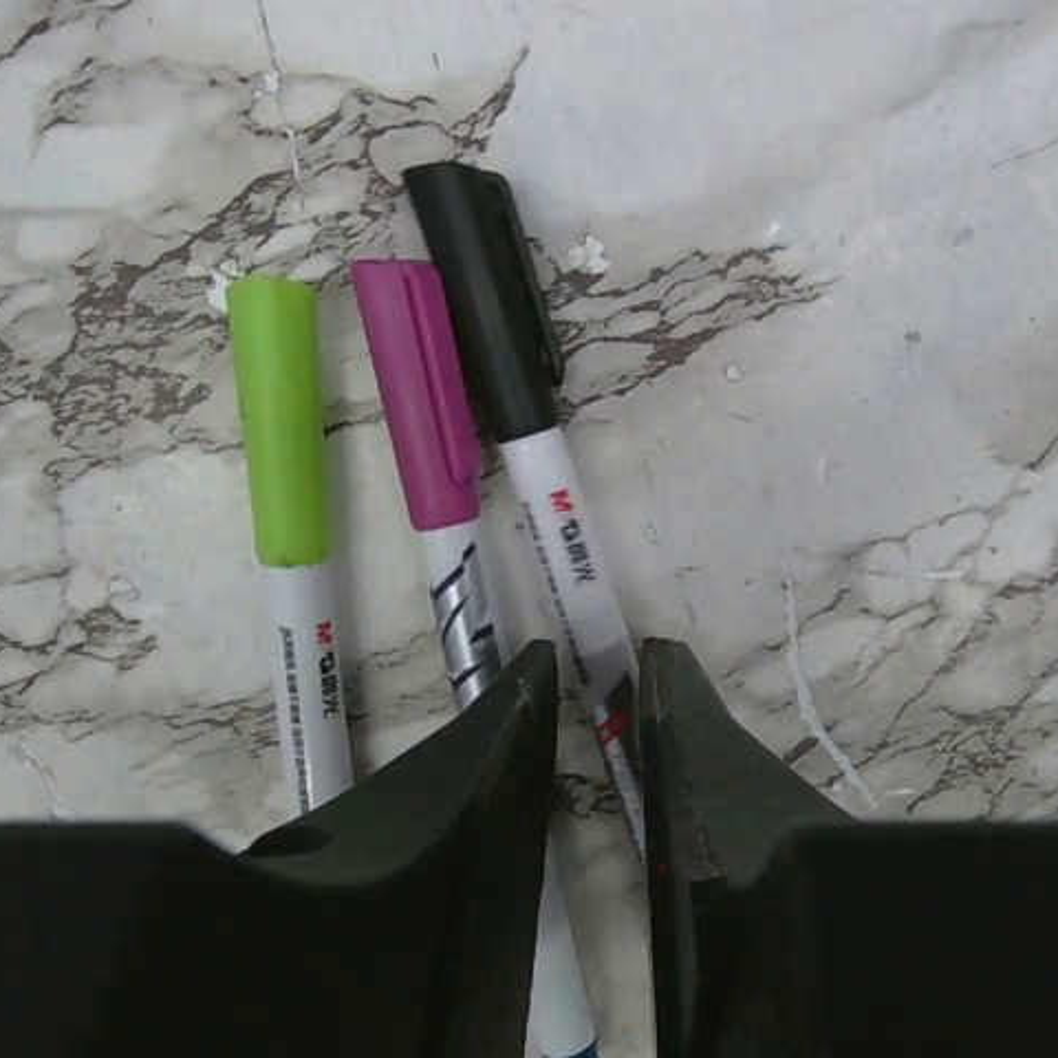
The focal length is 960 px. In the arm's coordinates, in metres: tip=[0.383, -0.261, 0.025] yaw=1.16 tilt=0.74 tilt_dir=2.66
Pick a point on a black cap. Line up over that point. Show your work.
Black cap: pixel (466, 219)
Where the gripper would land: (601, 658)
Gap right in the image ~ -0.020 m
Gap up in the image ~ 0.066 m
Image right, in the arm's axes = (cos(yaw), sin(yaw)) = (cos(1.16), sin(1.16)) = (0.399, 0.917)
Image up, in the arm's axes = (-sin(yaw), cos(yaw)) = (-0.917, 0.399)
Move = gap right * image right + gap up * image up = -0.020 * (0.399, 0.917) + 0.066 * (-0.917, 0.399) = (-0.069, 0.008) m
Target = tip + move = (0.383, -0.261) + (-0.069, 0.008) = (0.314, -0.253) m
Distance to move = sqrt((-0.069)**2 + 0.008**2) = 0.069 m
Lined up before moving (within 0.02 m)? 0.069 >= 0.02, so no
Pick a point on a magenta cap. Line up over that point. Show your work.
Magenta cap: pixel (395, 285)
Where the gripper would land: (601, 658)
Gap right in the image ~ -0.030 m
Gap up in the image ~ 0.057 m
Image right, in the arm's axes = (cos(yaw), sin(yaw)) = (cos(1.16), sin(1.16)) = (0.399, 0.917)
Image up, in the arm's axes = (-sin(yaw), cos(yaw)) = (-0.917, 0.399)
Move = gap right * image right + gap up * image up = -0.030 * (0.399, 0.917) + 0.057 * (-0.917, 0.399) = (-0.064, -0.005) m
Target = tip + move = (0.383, -0.261) + (-0.064, -0.005) = (0.319, -0.266) m
Distance to move = sqrt((-0.064)**2 + (-0.005)**2) = 0.064 m
Lined up before moving (within 0.02 m)? 0.064 >= 0.02, so no
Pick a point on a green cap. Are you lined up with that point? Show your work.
Green cap: pixel (272, 303)
Where the gripper would land: (601, 658)
Gap right in the image ~ -0.047 m
Gap up in the image ~ 0.054 m
Image right, in the arm's axes = (cos(yaw), sin(yaw)) = (cos(1.16), sin(1.16)) = (0.399, 0.917)
Image up, in the arm's axes = (-sin(yaw), cos(yaw)) = (-0.917, 0.399)
Move = gap right * image right + gap up * image up = -0.047 * (0.399, 0.917) + 0.054 * (-0.917, 0.399) = (-0.068, -0.022) m
Target = tip + move = (0.383, -0.261) + (-0.068, -0.022) = (0.315, -0.283) m
Distance to move = sqrt((-0.068)**2 + (-0.022)**2) = 0.071 m
Lined up (within 0.02 m)? 0.071 >= 0.02, so no
